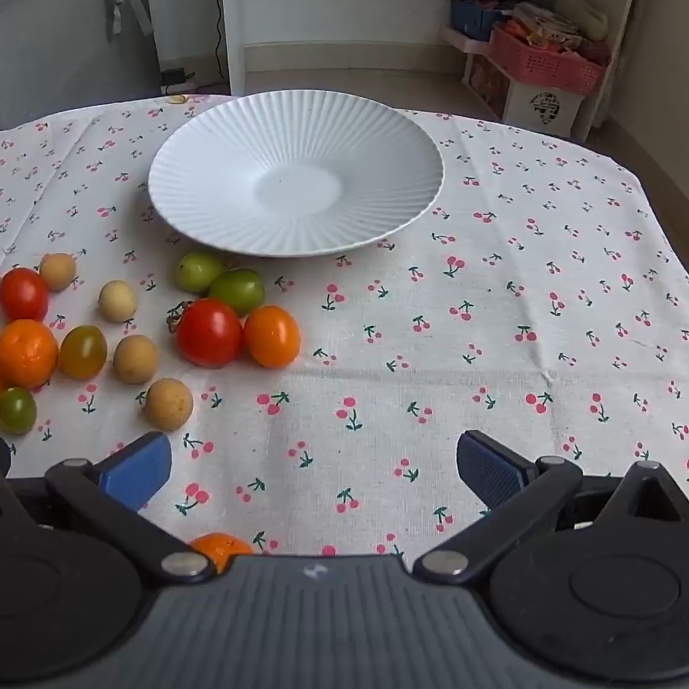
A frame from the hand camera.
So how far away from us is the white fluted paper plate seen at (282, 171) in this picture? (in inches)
13 in.

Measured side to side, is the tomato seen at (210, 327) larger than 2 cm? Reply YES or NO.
YES.

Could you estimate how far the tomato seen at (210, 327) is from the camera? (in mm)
231 mm.

